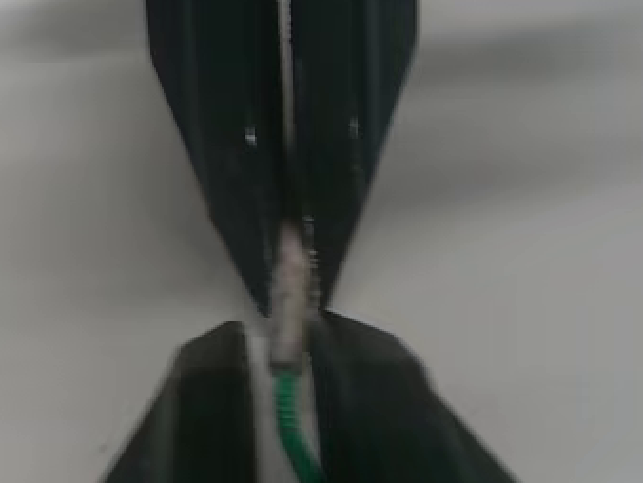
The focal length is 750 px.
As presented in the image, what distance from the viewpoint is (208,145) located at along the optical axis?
0.097m

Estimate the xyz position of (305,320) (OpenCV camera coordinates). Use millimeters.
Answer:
(-2, 10, 99)

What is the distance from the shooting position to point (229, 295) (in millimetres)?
117

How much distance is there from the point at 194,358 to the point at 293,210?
0.030 metres

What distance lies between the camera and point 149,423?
7.4 centimetres

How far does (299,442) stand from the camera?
9.6 cm

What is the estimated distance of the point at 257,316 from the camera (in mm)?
114

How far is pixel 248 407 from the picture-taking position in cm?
7.8

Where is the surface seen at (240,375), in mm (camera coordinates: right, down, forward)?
(-9, 14, 80)

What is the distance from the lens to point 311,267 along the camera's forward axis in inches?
4.12

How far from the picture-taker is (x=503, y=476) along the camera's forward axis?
7.2 centimetres

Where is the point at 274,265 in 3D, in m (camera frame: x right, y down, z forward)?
(-0.007, 0.003, 0.102)

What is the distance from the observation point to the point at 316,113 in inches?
3.71
